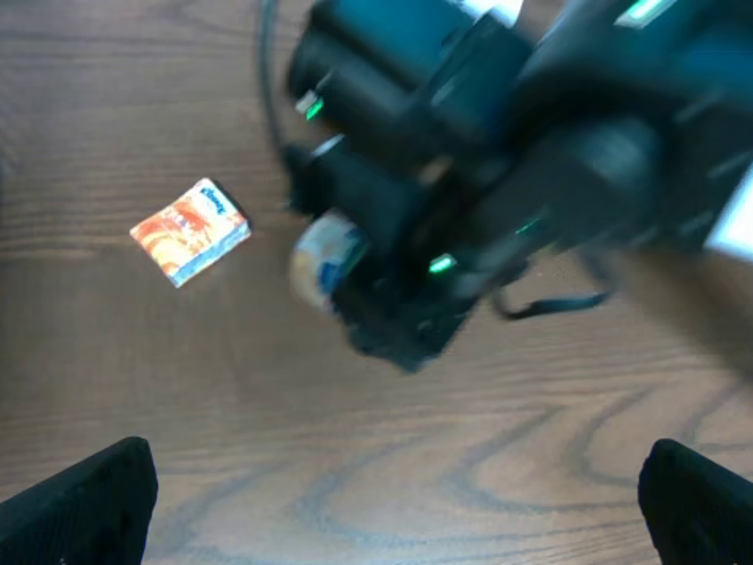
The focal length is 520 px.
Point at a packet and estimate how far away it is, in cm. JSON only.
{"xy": [190, 233], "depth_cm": 38.8}
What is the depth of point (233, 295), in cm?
41.0
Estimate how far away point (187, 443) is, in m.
0.370
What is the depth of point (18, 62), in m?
0.457
